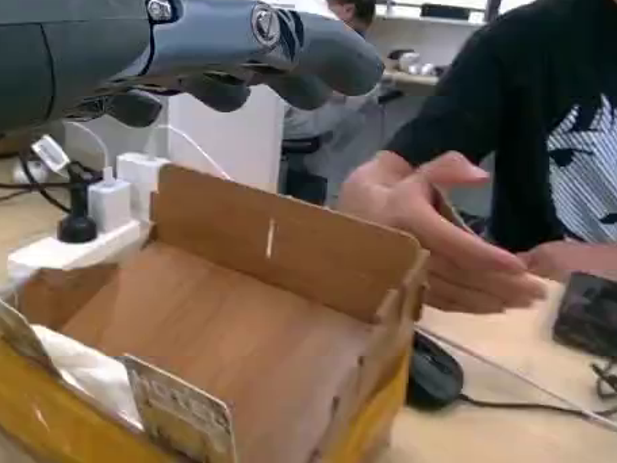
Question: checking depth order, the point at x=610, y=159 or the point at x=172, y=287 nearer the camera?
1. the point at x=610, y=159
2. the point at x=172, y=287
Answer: 2. the point at x=172, y=287

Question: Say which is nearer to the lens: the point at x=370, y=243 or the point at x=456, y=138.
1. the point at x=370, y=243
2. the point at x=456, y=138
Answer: 1. the point at x=370, y=243

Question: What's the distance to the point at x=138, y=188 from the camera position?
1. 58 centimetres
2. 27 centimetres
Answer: 1. 58 centimetres

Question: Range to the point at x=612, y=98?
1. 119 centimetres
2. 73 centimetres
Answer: 2. 73 centimetres

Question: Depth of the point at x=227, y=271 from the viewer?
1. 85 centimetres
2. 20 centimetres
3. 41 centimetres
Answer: 3. 41 centimetres

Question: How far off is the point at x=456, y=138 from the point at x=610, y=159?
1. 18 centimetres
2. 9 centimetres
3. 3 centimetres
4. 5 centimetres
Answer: 1. 18 centimetres

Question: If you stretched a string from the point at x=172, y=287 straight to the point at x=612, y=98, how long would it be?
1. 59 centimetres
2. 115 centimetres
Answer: 1. 59 centimetres

